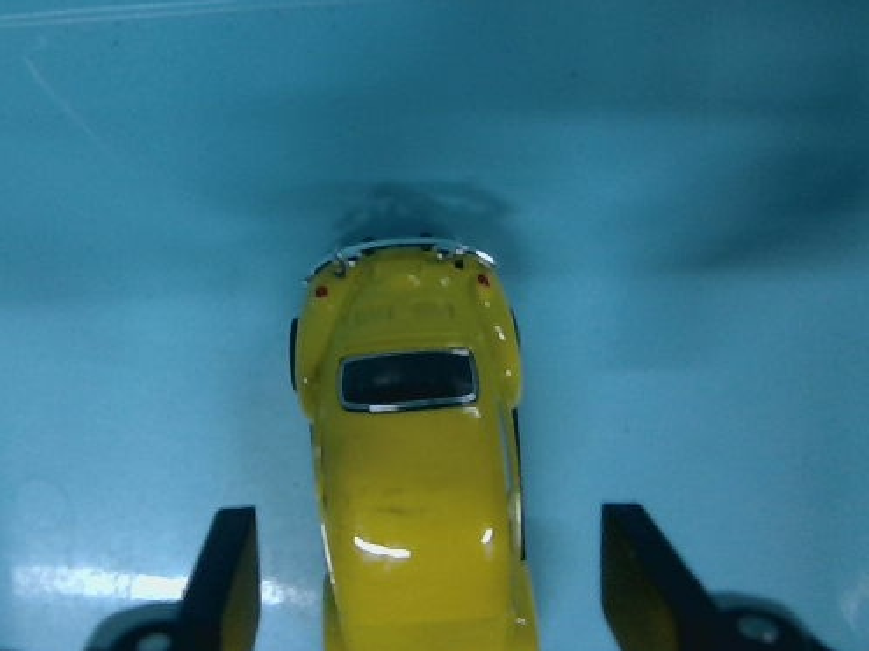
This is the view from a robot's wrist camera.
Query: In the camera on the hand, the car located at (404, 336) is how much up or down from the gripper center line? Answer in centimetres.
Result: Up 4.2 centimetres.
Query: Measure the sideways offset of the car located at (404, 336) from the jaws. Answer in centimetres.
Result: Left 0.5 centimetres.
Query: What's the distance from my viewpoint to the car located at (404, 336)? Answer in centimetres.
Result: 15.3 centimetres.
